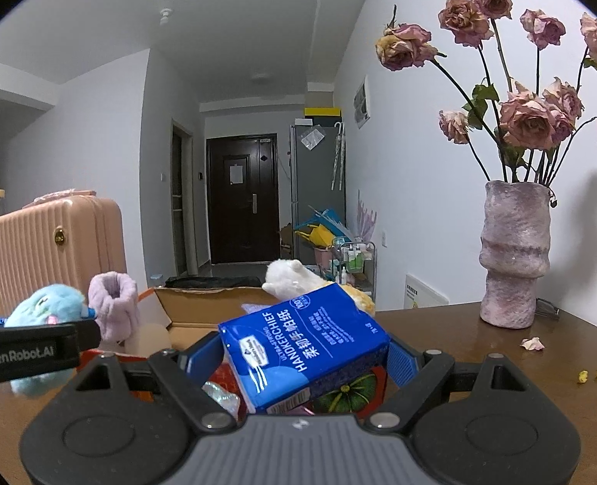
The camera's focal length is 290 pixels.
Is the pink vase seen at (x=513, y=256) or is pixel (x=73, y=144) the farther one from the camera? pixel (x=73, y=144)
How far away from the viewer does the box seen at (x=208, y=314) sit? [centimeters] 44.5
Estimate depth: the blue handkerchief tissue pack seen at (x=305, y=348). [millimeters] 117
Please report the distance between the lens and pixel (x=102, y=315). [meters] 0.252
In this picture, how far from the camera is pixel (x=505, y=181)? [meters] 0.362
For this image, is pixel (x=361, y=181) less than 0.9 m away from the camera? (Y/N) N
